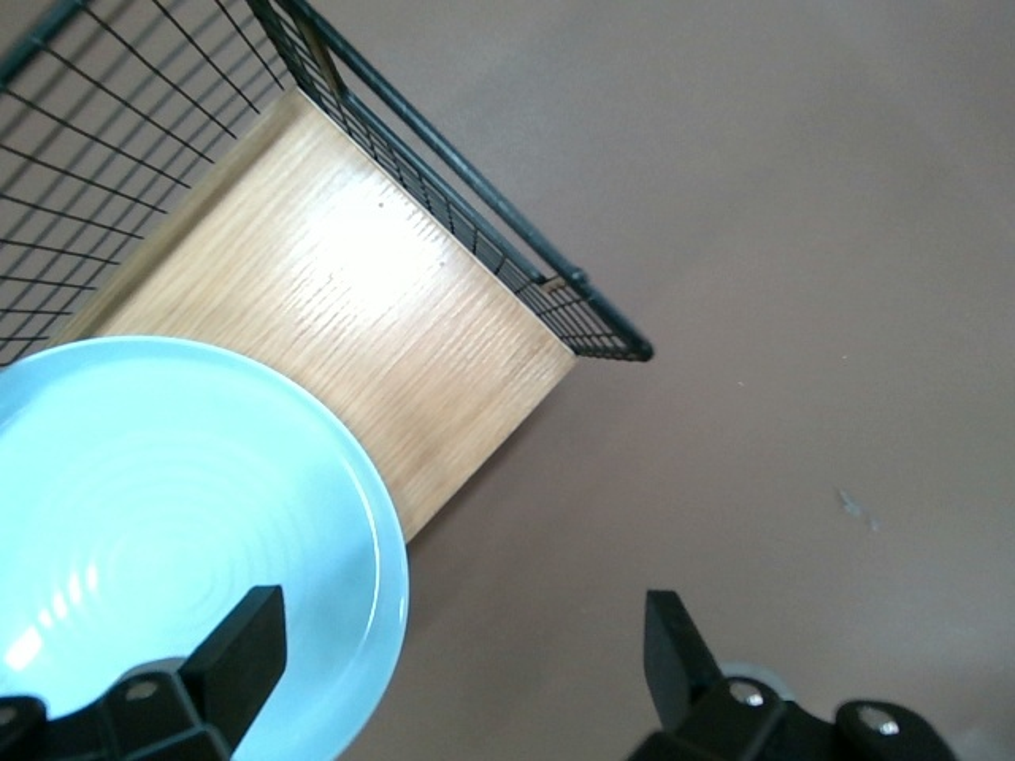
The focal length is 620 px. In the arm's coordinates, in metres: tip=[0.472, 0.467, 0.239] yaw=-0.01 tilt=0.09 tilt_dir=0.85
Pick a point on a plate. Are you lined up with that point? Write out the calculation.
Plate: pixel (175, 476)
Where the gripper would land: (470, 454)
Offset right in the picture ~ -0.113 m
Offset up in the picture ~ 0.021 m (measured parallel to the ground, though from here the point appears below the landing spot)
Picture right, in the arm's axes = (cos(yaw), sin(yaw)) = (cos(-0.01), sin(-0.01)) = (1.000, -0.010)
Picture up, in the arm's axes = (-sin(yaw), cos(yaw)) = (0.010, 1.000)
Move = offset right * picture right + offset up * picture up = -0.113 * (1.000, -0.010) + 0.021 * (0.010, 1.000) = (-0.113, 0.022) m
Goal = tip + move = (0.472, 0.467) + (-0.113, 0.022) = (0.359, 0.489) m
Distance to move = sqrt((-0.113)**2 + 0.022**2) = 0.115 m
Lined up (within 0.02 m)? 0.115 >= 0.02, so no
